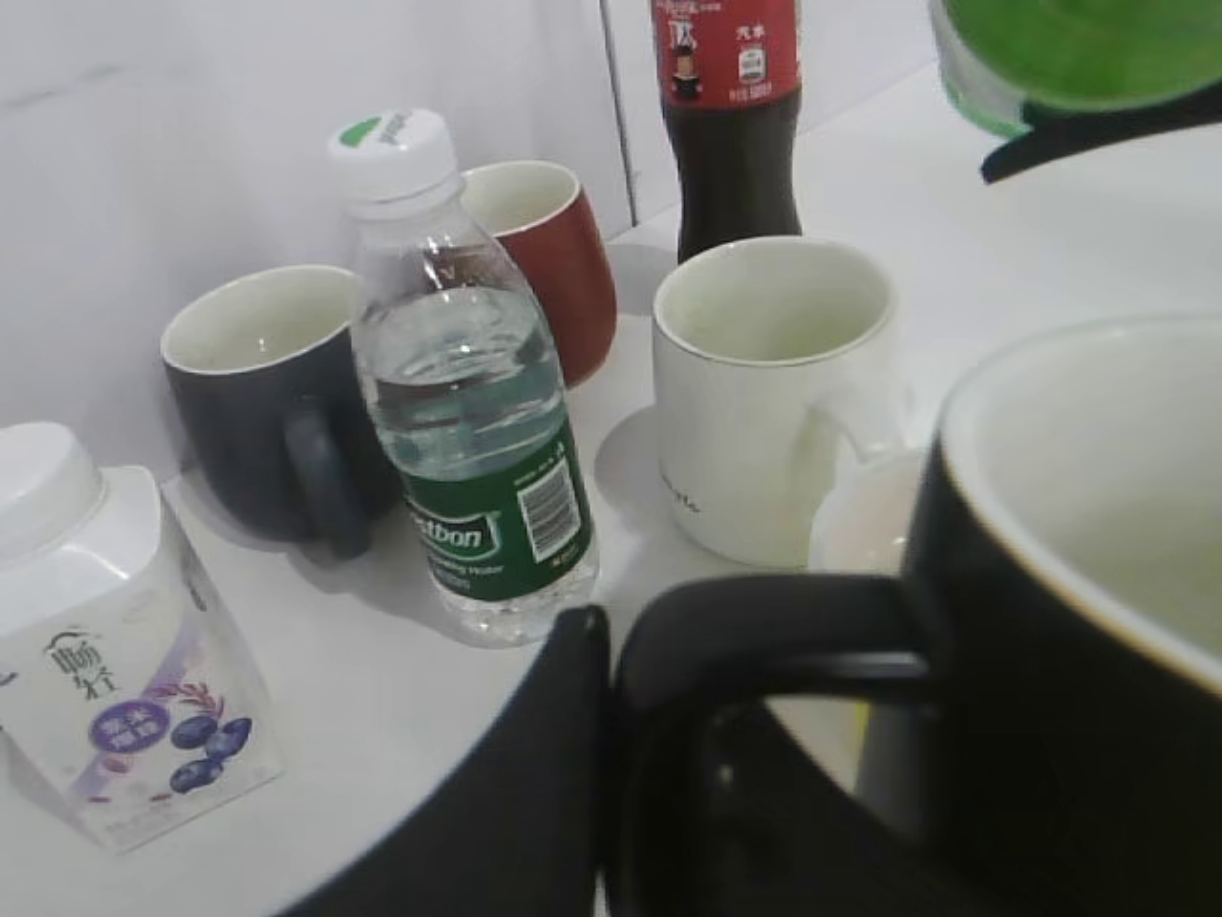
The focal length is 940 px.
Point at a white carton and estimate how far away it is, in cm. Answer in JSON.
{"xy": [96, 652], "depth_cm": 24.3}
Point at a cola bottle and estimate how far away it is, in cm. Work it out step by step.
Pixel: (726, 115)
Endpoints: (666, 131), (796, 128)
Size in the image = √((796 - 666)² + (131 - 128)²) = 130 px
Physical size ≈ 5.5 cm
Distance = focal length × physical size / size in the image = 940 × 5.5 / 130 = 39.8 cm
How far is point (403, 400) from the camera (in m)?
0.26
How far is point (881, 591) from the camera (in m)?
0.09
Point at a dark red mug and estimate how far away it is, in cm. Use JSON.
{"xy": [556, 258], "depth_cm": 40.0}
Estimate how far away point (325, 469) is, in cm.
32.1
